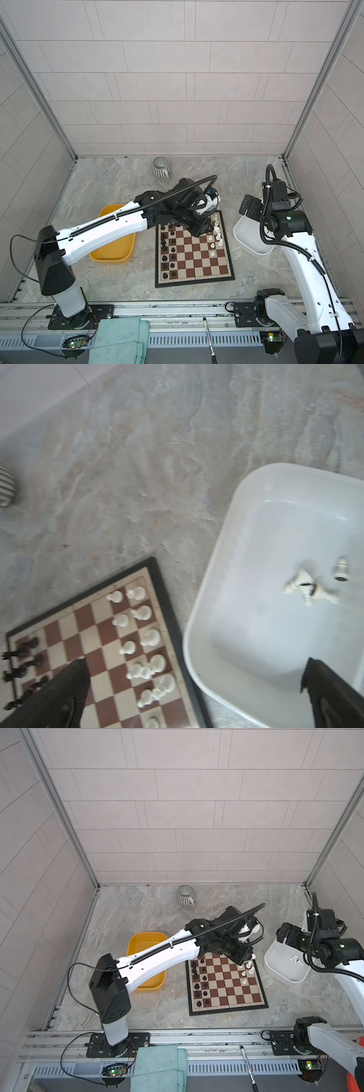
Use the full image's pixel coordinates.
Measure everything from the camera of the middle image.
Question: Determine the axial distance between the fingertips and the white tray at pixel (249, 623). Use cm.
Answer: 15.0 centimetres

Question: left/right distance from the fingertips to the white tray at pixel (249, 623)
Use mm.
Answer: right by 73 millimetres

